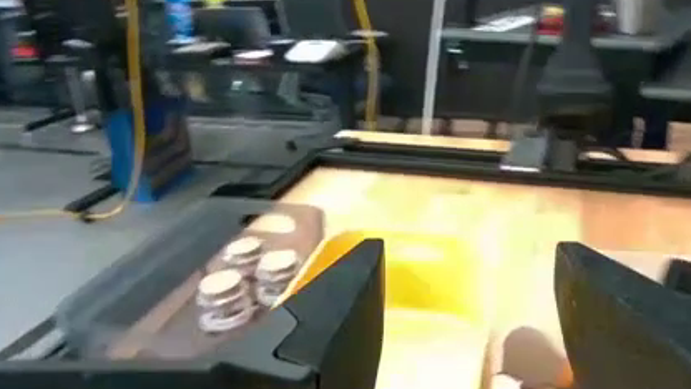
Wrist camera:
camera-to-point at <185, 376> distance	0.038 meters
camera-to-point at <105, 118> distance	2.827 meters
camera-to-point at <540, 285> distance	0.508 meters
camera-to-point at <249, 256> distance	0.490 meters
